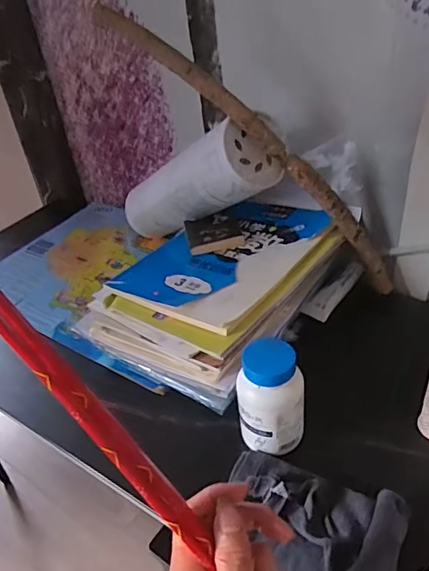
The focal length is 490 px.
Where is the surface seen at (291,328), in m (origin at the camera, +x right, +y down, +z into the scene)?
(0.094, 0.053, 0.601)

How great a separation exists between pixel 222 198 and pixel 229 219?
0.088 m

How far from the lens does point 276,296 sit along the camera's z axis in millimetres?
532

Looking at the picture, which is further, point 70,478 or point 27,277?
point 70,478

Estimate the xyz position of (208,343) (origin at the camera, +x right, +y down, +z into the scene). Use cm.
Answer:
(-0.6, 5.8, 48.6)

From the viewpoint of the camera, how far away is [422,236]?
0.597 metres

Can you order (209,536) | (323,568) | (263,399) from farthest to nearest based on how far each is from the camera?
(263,399) > (323,568) > (209,536)

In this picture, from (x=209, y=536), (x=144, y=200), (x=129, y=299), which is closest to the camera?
(x=209, y=536)

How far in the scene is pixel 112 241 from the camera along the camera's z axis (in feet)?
2.675

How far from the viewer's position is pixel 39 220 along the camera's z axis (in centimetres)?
96.2

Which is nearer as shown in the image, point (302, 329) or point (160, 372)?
point (160, 372)

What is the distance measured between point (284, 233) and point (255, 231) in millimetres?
38

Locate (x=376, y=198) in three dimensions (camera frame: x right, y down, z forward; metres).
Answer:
(0.203, -0.109, 0.621)

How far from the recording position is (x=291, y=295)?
21.81 inches

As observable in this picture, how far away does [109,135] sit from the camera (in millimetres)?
848

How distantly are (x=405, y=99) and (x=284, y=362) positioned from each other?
1.063 ft

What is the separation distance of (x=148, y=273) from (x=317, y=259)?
0.201m

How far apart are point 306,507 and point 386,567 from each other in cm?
7.8

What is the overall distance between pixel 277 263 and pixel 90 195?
1.748 ft

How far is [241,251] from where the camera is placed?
24.10 inches

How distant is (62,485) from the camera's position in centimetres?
98.8

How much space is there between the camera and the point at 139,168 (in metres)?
0.842

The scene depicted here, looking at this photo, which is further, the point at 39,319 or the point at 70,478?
the point at 70,478
